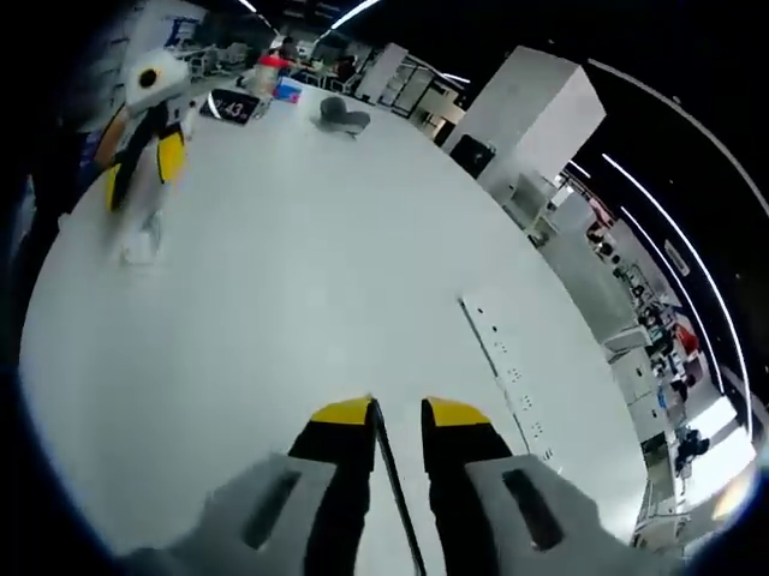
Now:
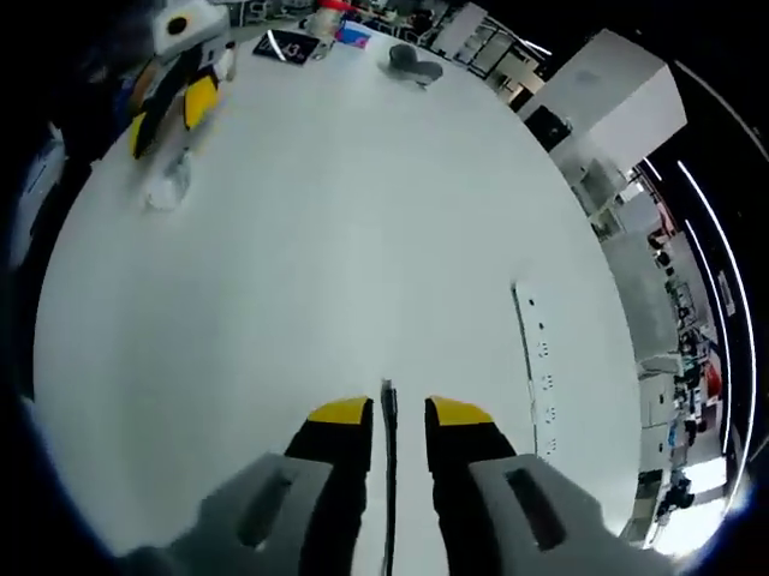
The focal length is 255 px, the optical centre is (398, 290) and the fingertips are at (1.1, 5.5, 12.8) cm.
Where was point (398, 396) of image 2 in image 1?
[379, 405]
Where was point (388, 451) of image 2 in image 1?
[385, 455]
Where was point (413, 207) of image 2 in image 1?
[360, 244]
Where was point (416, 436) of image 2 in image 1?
[411, 438]
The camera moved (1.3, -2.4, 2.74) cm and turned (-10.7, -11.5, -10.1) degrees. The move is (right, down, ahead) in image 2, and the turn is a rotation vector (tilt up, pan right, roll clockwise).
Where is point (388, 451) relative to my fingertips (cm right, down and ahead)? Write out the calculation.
Same point in image 1: (385, 455)
Lens distortion: noticeable, but triangulation still works here
Corrected for the turn = (385, 455) rotated by (10.7, 11.5, 10.1) degrees = (413, 394)
Disparity in y = 394 - 451 = -57 px
Pixels from centre = 394 - 290 = 104 px
Depth = (focal length * move down - pixels from centre * move ahead) / disparity = (255 * (-2.4) - 104 * 2.74) / (-57) = (-612 - 284.96) / (-57) = -896.96 / (-57) = 15.7 cm
Right of the camera ~ -0.7 cm
Down from the camera ~ 11.7 cm
From the fingertips = (right, down, depth) - fingertips = (-0.7, 11.7, 15.7) - (1.1, 5.5, 12.8) = (-1.8, 6.2, 2.9) cm
Between the fingers? no
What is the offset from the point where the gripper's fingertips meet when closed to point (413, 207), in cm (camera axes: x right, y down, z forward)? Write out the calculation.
Same point in image 1: (360, 244)
Lens distortion: too large to triangulate
Estimated depth ~ 27.9 cm
Right of the camera ~ 1.7 cm
Down from the camera ~ -9.6 cm
From the fingertips = (right, down, depth) - fingertips = (1.7, -9.6, 27.9) - (1.1, 5.5, 12.8) = (0.6, -15.1, 15.1) cm
Between the fingers? no
